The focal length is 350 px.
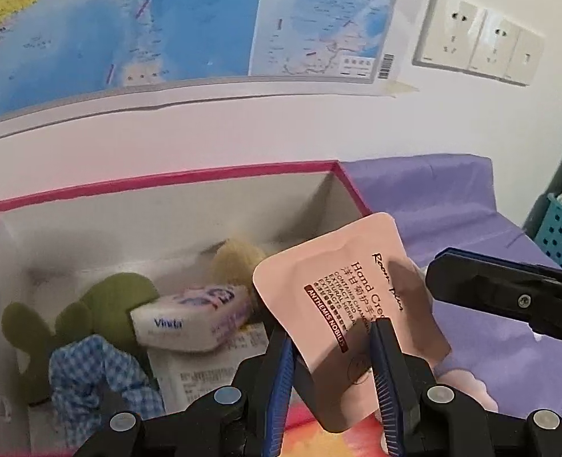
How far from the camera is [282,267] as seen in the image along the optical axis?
0.417 ft

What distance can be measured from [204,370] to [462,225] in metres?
0.38

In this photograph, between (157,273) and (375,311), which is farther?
(157,273)

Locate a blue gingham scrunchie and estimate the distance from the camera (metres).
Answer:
(99, 380), 0.172 metres

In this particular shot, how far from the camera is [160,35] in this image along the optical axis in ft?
0.75

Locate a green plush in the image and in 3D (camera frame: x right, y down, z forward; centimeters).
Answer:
[105, 311], at (-11.7, 5.2, 20.7)

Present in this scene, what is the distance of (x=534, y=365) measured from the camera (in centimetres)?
26.4

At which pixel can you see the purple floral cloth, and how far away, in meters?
(477, 202), 0.474 meters

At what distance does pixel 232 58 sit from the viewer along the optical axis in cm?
26.6

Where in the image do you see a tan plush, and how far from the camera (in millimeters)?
(236, 259), 269 millimeters

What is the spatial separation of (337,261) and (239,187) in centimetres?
15.7

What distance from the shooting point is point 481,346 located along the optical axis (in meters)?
0.28

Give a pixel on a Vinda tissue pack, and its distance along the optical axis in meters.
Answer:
(196, 322), 0.190 meters

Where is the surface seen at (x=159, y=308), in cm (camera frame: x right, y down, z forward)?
(-7.3, 4.6, 19.7)

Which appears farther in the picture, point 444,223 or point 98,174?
point 444,223

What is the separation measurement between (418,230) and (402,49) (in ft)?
0.70

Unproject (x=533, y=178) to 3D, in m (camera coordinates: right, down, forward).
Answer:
(0.544, -0.115, 0.620)

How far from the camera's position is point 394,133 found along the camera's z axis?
15.40 inches

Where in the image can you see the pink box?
(174, 185)

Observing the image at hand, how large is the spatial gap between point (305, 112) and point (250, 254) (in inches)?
5.99

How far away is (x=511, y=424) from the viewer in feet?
0.19

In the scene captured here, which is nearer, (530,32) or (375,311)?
(375,311)

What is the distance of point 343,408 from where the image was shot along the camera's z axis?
0.11 m
